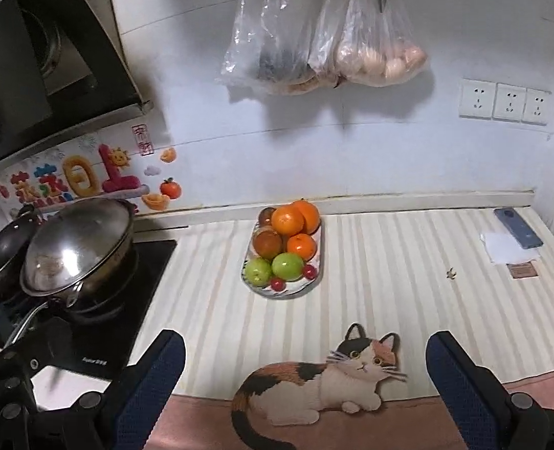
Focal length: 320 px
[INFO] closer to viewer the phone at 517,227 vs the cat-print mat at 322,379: the cat-print mat
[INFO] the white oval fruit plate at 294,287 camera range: 23.6 inches
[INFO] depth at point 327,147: 27.0 inches
